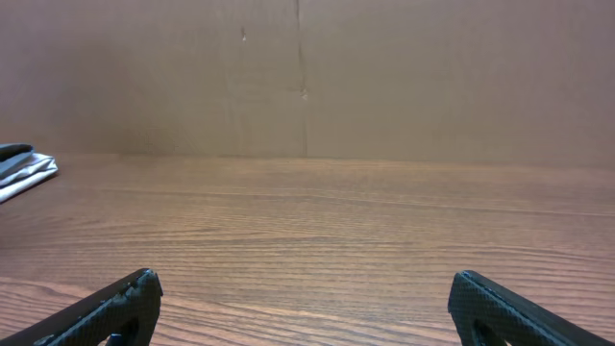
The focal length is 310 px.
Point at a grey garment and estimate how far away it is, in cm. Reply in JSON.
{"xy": [15, 153], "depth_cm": 56.9}
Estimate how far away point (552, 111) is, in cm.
53.6
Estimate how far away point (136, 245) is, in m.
0.410
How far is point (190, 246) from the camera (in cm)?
40.3
